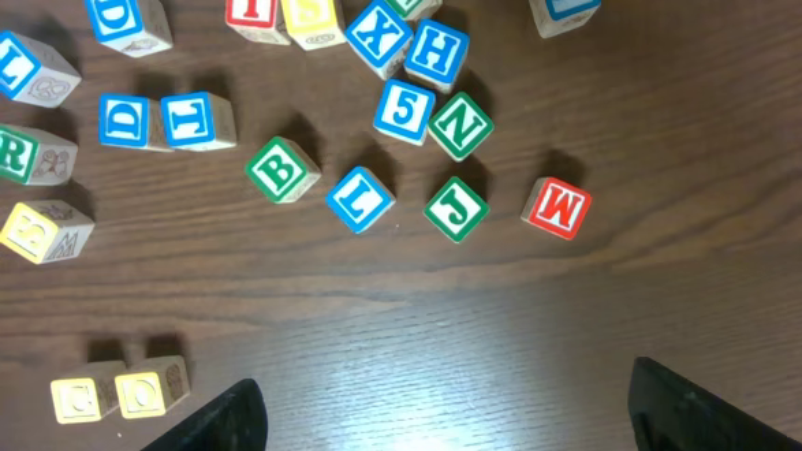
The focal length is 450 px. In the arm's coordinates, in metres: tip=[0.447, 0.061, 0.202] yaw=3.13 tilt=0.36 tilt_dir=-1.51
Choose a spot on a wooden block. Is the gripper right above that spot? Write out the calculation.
Wooden block: at (84, 390)
Where the gripper would land: (443, 274)
Gap right in the picture ≈ -0.238 m
Gap up in the picture ≈ -0.076 m
Picture right, in the arm's axes = (cos(yaw), sin(yaw)) = (cos(3.13), sin(3.13)) = (-1.000, 0.012)
Picture up, in the arm's axes = (-sin(yaw), cos(yaw)) = (-0.012, -1.000)
Move = gap right × picture right + gap up × picture up = -0.238 × (-1.000, 0.012) + (-0.076) × (-0.012, -1.000) = (0.239, 0.073) m
Goal = tip + move = (0.447, 0.061) + (0.239, 0.073) = (0.686, 0.134) m
Distance to move = √(0.239² + 0.073²) = 0.250 m
Lined up (within 0.02 m)? 0.250 ≥ 0.02, so no
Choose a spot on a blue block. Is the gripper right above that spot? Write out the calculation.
Blue block: at (405, 108)
Where the gripper would land: (443, 274)
Gap right in the picture ≈ -0.022 m
Gap up in the picture ≈ 0.103 m
Picture right, in the arm's axes = (cos(yaw), sin(yaw)) = (cos(3.13), sin(3.13)) = (-1.000, 0.012)
Picture up, in the arm's axes = (-sin(yaw), cos(yaw)) = (-0.012, -1.000)
Move = gap right × picture right + gap up × picture up = -0.022 × (-1.000, 0.012) + 0.103 × (-0.012, -1.000) = (0.021, -0.103) m
Goal = tip + move = (0.447, 0.061) + (0.021, -0.103) = (0.468, -0.042) m
Distance to move = √(0.021² + (-0.103)²) = 0.105 m
Lined up (within 0.02 m)? 0.105 ≥ 0.02, so no
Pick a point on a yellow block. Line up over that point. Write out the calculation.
Yellow block: at (29, 233)
Where the gripper would land: (443, 274)
Gap right in the picture ≈ -0.262 m
Gap up in the picture ≈ 0.029 m
Picture right, in the arm's axes = (cos(yaw), sin(yaw)) = (cos(3.13), sin(3.13)) = (-1.000, 0.012)
Picture up, in the arm's axes = (-sin(yaw), cos(yaw)) = (-0.012, -1.000)
Move = gap right × picture right + gap up × picture up = -0.262 × (-1.000, 0.012) + 0.029 × (-0.012, -1.000) = (0.262, -0.032) m
Goal = tip + move = (0.447, 0.061) + (0.262, -0.032) = (0.709, 0.029) m
Distance to move = √(0.262² + (-0.032)²) = 0.264 m
Already lined up (within 0.02 m)? 0.264 ≥ 0.02, so no
